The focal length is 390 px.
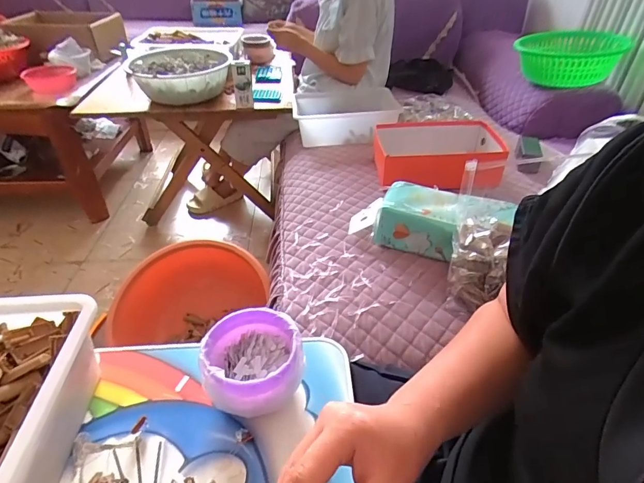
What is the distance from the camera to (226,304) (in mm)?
966

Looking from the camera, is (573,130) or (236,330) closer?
(236,330)

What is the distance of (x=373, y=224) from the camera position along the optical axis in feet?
2.66

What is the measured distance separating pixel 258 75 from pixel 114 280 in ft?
2.90

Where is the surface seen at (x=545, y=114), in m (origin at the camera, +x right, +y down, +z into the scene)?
(0.755, -0.431, 1.333)

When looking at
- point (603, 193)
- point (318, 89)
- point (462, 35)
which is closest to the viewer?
point (603, 193)

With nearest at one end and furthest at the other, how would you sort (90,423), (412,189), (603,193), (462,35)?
(603,193), (90,423), (412,189), (462,35)

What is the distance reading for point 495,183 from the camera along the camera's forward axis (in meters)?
0.99

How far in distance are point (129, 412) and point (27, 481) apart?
0.12m

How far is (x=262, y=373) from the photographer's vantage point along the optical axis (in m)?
0.47

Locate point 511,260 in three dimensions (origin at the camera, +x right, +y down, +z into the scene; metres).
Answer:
(0.171, 0.017, 0.355)

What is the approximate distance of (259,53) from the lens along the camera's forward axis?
156.4 centimetres

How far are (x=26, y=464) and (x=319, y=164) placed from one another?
900 mm

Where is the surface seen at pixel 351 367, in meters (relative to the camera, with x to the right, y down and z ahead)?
(0.041, 0.173, 0.540)

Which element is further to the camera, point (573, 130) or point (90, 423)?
point (573, 130)

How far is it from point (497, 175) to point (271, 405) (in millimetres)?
810

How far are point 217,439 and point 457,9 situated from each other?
2.26 metres

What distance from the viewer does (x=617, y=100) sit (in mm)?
1391

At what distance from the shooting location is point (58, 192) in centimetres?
154.7

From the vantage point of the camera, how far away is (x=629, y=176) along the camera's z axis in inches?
8.74

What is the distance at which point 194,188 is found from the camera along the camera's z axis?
1929 millimetres

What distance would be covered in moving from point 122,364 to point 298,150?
0.87 metres

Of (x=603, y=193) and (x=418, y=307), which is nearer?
(x=603, y=193)
